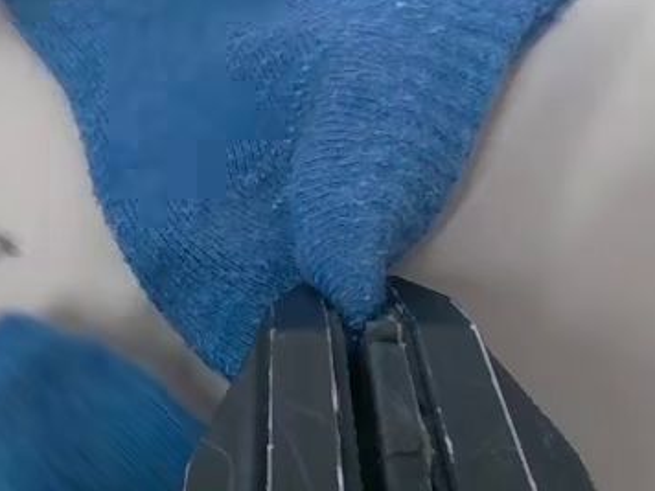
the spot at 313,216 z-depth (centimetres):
9.4
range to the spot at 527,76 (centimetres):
10.4
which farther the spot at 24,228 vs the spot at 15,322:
spot at 24,228
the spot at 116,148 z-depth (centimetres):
12.3
